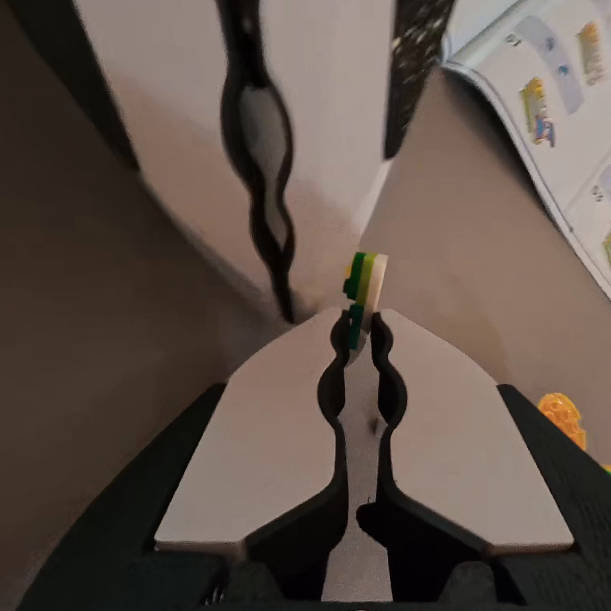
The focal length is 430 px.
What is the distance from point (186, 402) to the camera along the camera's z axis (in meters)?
0.156

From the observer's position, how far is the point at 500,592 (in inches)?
2.14

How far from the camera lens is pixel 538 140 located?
8.47 inches

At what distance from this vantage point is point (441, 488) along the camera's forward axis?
0.067 meters

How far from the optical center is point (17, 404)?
0.143m

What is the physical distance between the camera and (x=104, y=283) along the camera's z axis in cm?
15.6

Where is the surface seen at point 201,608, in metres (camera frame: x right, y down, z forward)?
(-0.012, 0.037, 0.052)

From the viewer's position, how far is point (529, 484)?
0.065m

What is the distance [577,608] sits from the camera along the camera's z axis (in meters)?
0.048

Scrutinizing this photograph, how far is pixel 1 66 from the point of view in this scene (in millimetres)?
160
